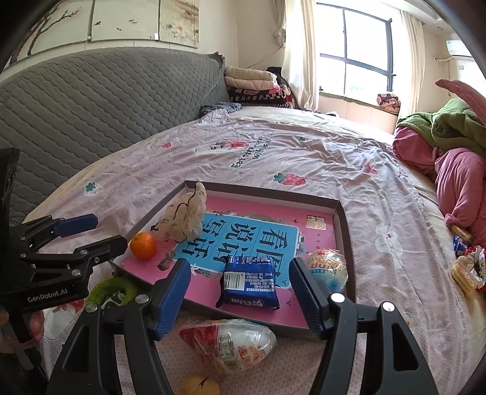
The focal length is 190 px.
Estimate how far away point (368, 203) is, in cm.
33.2
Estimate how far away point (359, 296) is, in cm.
18.0
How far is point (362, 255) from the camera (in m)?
0.230
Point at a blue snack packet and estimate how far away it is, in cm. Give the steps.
Location: (248, 277)
Opposite edges: (220, 281), (275, 283)
Size in pixels = sqrt((275 - 220)^2 + (283 - 281)^2) = 55 px
Physical size ≈ 5.7 cm
Distance = focal length * physical size / size in pixels = 190 * 5.7 / 55 = 19.7 cm
